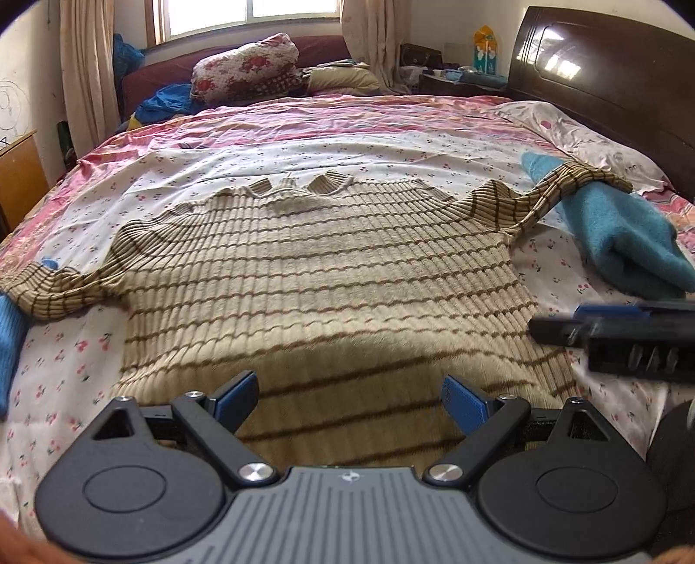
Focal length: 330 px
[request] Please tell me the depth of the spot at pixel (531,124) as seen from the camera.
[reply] 32.7in
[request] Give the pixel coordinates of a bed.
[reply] (304,143)
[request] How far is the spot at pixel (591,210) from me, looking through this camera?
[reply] 11.7in
